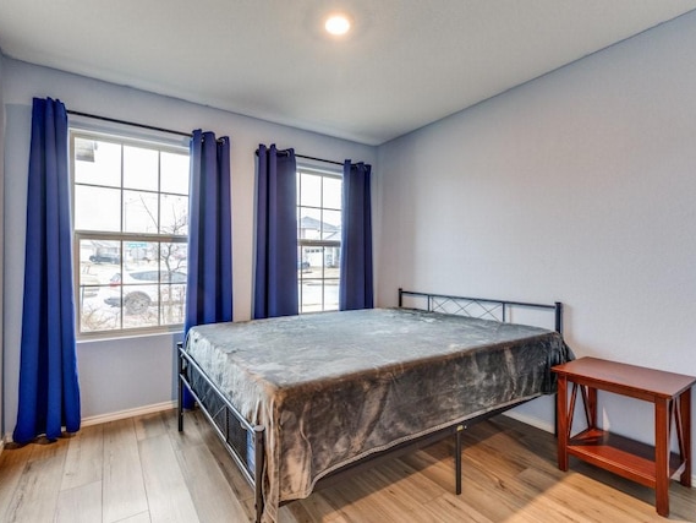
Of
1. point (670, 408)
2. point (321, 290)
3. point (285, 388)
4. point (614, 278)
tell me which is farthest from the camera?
point (321, 290)

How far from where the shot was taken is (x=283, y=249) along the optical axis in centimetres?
343

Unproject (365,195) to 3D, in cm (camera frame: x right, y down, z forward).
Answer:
(18, -73, 404)

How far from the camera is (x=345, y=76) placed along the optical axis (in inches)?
105

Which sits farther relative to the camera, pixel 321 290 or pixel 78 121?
pixel 321 290

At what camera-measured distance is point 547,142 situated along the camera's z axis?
271 cm

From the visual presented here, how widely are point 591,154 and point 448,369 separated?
1742 millimetres

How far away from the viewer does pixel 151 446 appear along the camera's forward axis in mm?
2331

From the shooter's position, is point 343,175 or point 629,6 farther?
point 343,175

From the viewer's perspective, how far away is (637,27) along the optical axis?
2.19m

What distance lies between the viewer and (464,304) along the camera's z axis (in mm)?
3325

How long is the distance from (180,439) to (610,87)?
3.63 metres

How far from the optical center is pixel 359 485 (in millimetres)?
2001

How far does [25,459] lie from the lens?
214cm

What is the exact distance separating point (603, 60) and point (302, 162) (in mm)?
2470

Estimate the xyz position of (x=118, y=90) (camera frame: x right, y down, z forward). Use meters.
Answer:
(-1.74, -1.29, 2.70)

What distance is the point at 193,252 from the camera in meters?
2.87

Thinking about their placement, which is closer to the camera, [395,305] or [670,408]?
[670,408]

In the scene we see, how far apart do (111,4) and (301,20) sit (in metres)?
0.99

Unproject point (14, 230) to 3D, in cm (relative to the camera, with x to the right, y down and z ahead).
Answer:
(-221, -20, 234)

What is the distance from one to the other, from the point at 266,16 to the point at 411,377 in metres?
2.07

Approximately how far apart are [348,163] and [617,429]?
10.2 ft

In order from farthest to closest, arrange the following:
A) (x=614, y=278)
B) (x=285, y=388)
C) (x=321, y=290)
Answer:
1. (x=321, y=290)
2. (x=614, y=278)
3. (x=285, y=388)
